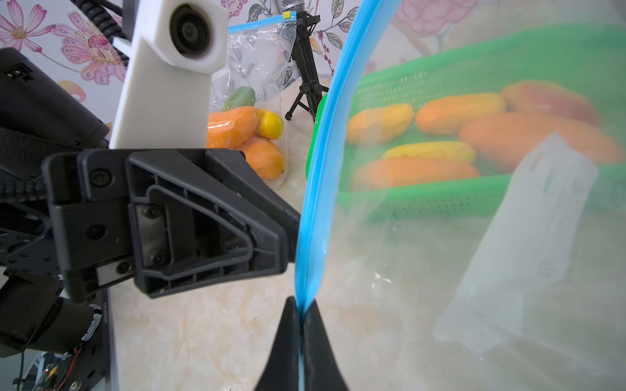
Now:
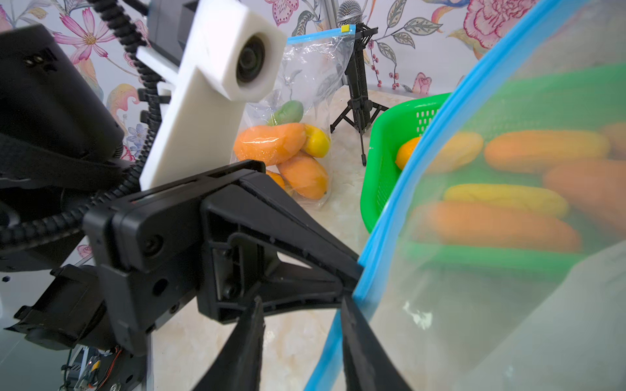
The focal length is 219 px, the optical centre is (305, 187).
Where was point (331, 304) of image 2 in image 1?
moved
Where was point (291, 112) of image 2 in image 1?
[242, 96]
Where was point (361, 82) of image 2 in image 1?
[309, 66]
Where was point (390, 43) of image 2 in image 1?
[337, 32]
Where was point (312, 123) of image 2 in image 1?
[265, 108]
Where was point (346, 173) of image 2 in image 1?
[303, 154]
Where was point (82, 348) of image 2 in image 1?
[37, 358]
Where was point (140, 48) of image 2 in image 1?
moved
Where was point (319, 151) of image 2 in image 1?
[272, 132]
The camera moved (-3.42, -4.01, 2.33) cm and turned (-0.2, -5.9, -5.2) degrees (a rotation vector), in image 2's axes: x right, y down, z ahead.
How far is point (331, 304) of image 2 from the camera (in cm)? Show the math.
In image 1: it moved, so can't triangulate
Estimated depth ≈ 10.1 cm
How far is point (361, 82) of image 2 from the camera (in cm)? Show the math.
In image 1: (309, 66)
Lens distortion: small, but non-square pixels can throw off triangulation
Estimated depth ≈ 44.9 cm
